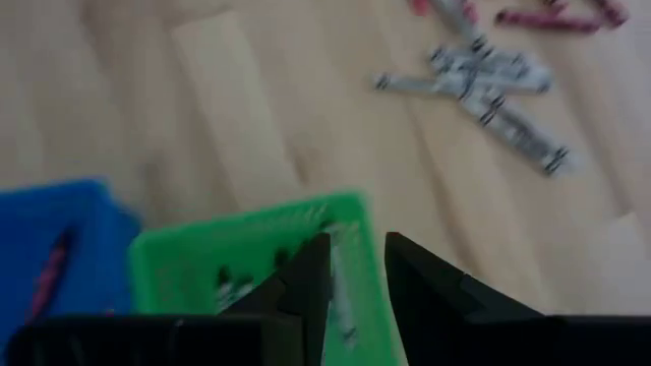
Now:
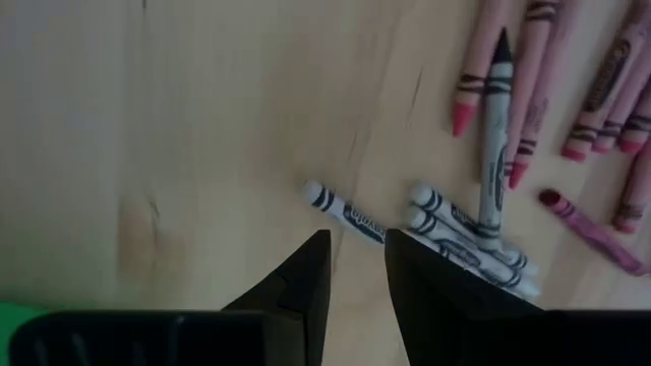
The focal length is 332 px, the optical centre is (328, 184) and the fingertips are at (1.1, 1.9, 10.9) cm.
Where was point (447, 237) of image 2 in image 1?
[461, 65]
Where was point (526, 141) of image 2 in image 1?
out of view
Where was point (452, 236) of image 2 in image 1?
[463, 63]
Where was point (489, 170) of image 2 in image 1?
[453, 14]
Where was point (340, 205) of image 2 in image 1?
[394, 78]
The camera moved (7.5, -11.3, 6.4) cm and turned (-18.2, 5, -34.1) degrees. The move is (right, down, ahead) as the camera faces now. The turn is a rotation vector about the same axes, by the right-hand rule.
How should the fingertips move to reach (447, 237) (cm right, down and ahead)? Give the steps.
Match in image 1: (461, 65)
Lens distortion: small
With the camera's turn undone = (461, 65) rotated by (18.2, -5, 34.1) degrees = (524, 46)
Parallax in y = 46 − 237 = -191 px
Pixels from centre = 46 − 184 = -138 px
Depth = (focal length × move down − pixels from centre × move ahead) ÷ parallax = (332 × (-11.3) − (-138) × 6.4) ÷ (-191) = (-3751.6 − (-883.2)) ÷ (-191) = -2868.4 ÷ (-191) = 15.0 cm
Right of the camera = (x − centre x) × depth ÷ focal length = (447 − 328) × 15.0 ÷ 332 = 5.4 cm
Down from the camera = (y − centre y) × depth ÷ focal length = (237 − 184) × 15.0 ÷ 332 = 2.4 cm
Offset = (right, down, depth) − fingertips = (5.4, 2.4, 15.0) − (1.1, 1.9, 10.9) = (4.3, 0.5, 4.1) cm
Between the fingers? no
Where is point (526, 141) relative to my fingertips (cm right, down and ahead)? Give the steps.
Match in image 1: out of view, so can't triangulate
Estimated depth ≈ 13.8 cm
Right of the camera = (x − centre x) × depth ÷ focal length = (526 − 328) × 13.8 ÷ 332 = 8.2 cm
Down from the camera = (y − centre y) × depth ÷ focal length = (141 − 184) × 13.8 ÷ 332 = -1.8 cm
Offset = (right, down, depth) − fingertips = (8.2, -1.8, 13.8) − (1.1, 1.9, 10.9) = (7.1, -3.7, 2.9) cm
Between the fingers? no
